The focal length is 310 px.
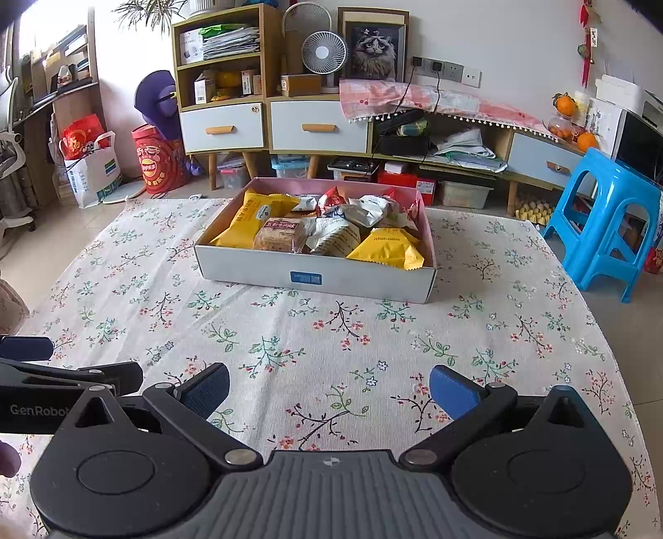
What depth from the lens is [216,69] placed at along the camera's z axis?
982 mm

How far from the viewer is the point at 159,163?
119.2 centimetres

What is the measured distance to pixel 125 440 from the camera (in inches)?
2.03

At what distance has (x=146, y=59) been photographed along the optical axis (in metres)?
0.99

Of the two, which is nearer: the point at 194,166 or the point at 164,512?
the point at 164,512

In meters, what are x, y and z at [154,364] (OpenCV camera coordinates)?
(-0.167, 0.066, 0.250)

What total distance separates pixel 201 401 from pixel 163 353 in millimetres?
197

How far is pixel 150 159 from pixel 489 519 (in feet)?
5.20

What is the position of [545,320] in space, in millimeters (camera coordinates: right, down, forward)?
(243, 31, 292)

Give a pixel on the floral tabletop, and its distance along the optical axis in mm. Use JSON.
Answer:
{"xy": [290, 353], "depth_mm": 260}

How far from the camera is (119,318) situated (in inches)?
11.39

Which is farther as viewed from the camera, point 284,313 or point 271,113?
point 271,113

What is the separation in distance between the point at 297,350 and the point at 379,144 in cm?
98.6

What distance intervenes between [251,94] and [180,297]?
1.11m

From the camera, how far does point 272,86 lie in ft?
3.14

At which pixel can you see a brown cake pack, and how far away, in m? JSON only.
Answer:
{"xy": [280, 234], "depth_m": 0.291}

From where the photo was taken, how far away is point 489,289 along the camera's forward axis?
33.0 cm

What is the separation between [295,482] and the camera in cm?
4.9

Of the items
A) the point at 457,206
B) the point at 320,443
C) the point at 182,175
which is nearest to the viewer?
the point at 320,443

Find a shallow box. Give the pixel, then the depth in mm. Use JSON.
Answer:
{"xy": [315, 278], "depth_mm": 304}
